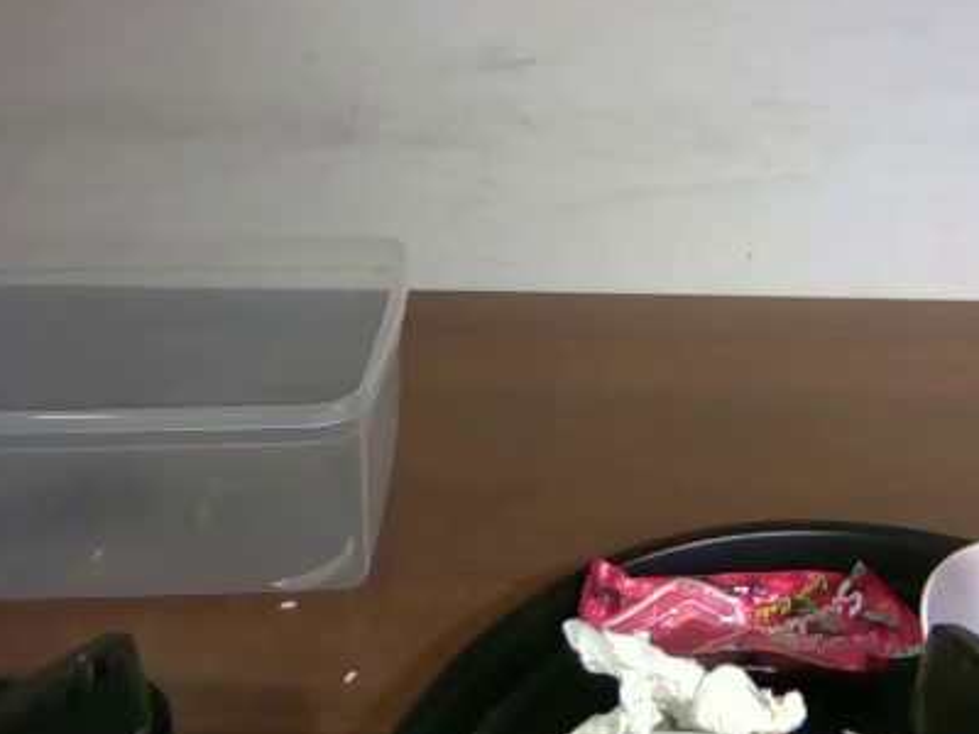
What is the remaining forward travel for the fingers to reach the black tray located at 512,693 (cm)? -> To be level with the black tray located at 512,693, the gripper must still advance 14.2 cm.
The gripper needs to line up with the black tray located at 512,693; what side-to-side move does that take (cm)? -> The lateral move that lines the hand up with the black tray located at 512,693 is 1.0 cm to the left.
